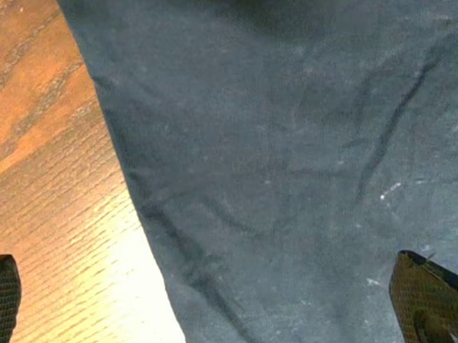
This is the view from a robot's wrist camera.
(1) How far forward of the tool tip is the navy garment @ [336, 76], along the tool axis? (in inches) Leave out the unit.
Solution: 3.8
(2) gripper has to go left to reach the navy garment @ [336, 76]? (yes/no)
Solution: no
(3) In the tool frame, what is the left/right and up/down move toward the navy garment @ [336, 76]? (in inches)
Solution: right: 2.3; up: 1.2
